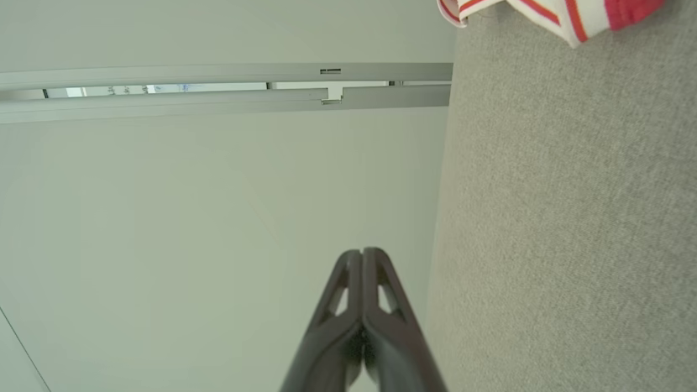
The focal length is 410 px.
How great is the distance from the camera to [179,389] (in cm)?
103.4

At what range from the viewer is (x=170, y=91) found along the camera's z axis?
2.324ft

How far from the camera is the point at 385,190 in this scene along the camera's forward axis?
824mm

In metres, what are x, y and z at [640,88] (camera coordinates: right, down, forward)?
(0.118, -0.043, 0.168)

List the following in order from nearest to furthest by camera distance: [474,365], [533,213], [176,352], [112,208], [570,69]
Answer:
[570,69] → [533,213] → [474,365] → [112,208] → [176,352]

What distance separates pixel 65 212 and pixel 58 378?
1.668ft

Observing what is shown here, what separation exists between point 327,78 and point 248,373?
2.449 feet

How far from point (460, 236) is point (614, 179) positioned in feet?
0.673

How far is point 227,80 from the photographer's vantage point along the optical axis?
70.9cm

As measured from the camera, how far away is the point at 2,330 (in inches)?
35.99

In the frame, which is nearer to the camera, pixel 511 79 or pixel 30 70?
pixel 511 79

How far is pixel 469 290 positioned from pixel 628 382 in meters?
0.184

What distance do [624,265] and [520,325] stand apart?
0.342 ft

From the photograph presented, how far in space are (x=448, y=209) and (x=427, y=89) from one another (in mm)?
375

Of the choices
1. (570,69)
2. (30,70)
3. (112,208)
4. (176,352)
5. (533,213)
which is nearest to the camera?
(570,69)

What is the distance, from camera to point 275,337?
38.32 inches

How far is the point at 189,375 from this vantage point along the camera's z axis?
101.3cm

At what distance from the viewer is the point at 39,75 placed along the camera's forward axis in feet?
2.230

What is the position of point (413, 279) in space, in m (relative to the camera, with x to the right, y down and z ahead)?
(0.145, 0.187, 0.921)

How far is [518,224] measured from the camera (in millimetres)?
266

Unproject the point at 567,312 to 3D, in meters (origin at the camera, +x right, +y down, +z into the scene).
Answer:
(0.117, 0.062, 0.217)

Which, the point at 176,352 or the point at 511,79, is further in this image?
the point at 176,352
